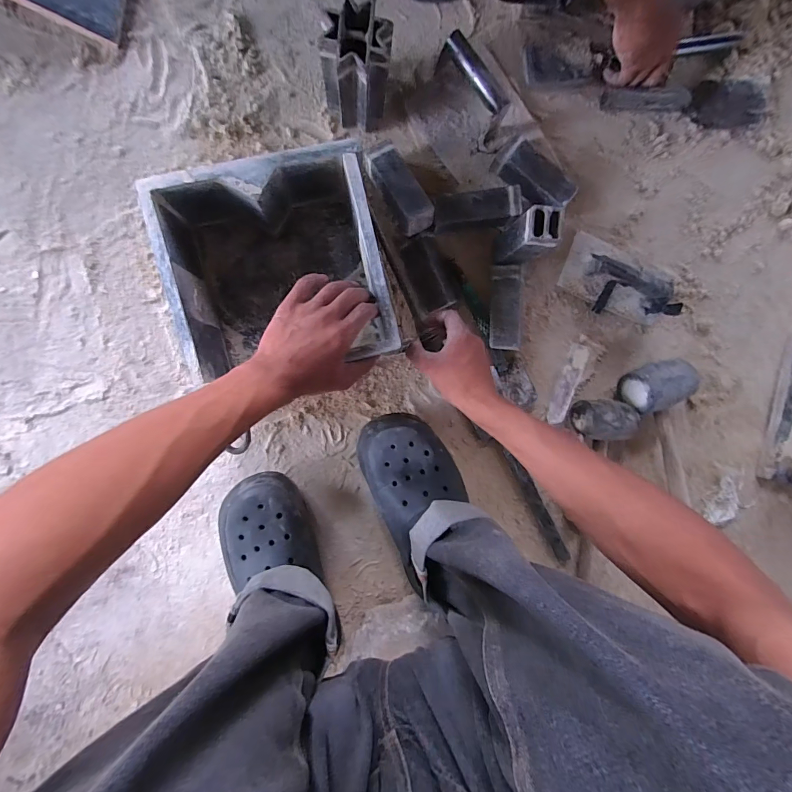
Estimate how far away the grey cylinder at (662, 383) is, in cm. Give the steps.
Edges: (618, 400), (692, 366)
Actual span ≈ 12.5 cm
Span in the image = √((692 − 618)² + (400 − 366)²) = 81 px
Focal length ≈ 390 px
Distance = focal length × actual span ÷ span in the image = 390 × 12.5 ÷ 81 = 60.2 cm
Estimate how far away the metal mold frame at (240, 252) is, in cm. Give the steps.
Edges: (162, 287), (378, 243)
Actual span ≈ 26.5 cm
Span in the image = √((378 − 162)² + (287 − 243)²) = 220 px
Distance = focal length × actual span ÷ span in the image = 390 × 26.5 ÷ 220 = 47.0 cm
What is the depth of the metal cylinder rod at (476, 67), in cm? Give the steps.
Edges: (449, 35), (502, 109)
Actual span ≈ 11.2 cm
Span in the image = √((502 − 449)² + (109 − 35)²) = 91 px
Distance = focal length × actual span ÷ span in the image = 390 × 11.2 ÷ 91 = 48.0 cm
